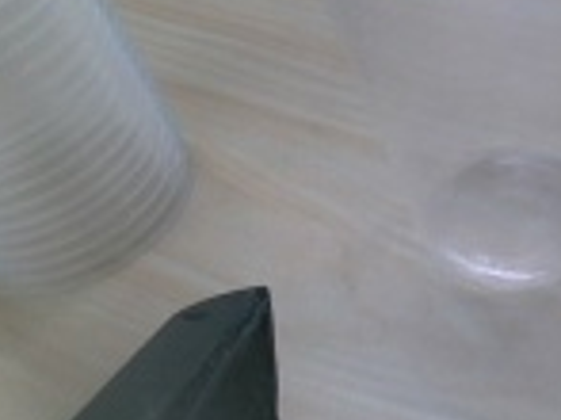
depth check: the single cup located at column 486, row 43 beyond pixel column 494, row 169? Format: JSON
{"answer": false}

